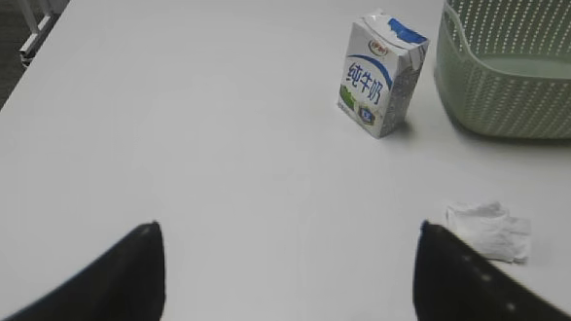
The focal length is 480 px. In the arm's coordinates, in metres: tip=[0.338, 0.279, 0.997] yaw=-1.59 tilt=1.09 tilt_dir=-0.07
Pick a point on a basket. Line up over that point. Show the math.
Basket: pixel (512, 98)
Where the gripper would land: below the picture
Error right in the picture ~ 0.218 m
Error up in the picture ~ 0.255 m
Picture right, in the arm's axes = (cos(yaw), sin(yaw)) = (cos(-1.59), sin(-1.59)) = (-0.019, -1.000)
Picture up, in the arm's axes = (-sin(yaw), cos(yaw)) = (1.000, -0.019)
Move = error right * picture right + error up * picture up = 0.218 * (-0.019, -1.000) + 0.255 * (1.000, -0.019) = (0.251, -0.223) m
New position = tip + move = (0.338, 0.279) + (0.251, -0.223) = (0.589, 0.056) m
Length of the move = sqrt(0.251**2 + (-0.223)**2) = 0.336 m
Already lined up (within 0.02 m)? 0.336 >= 0.02, so no
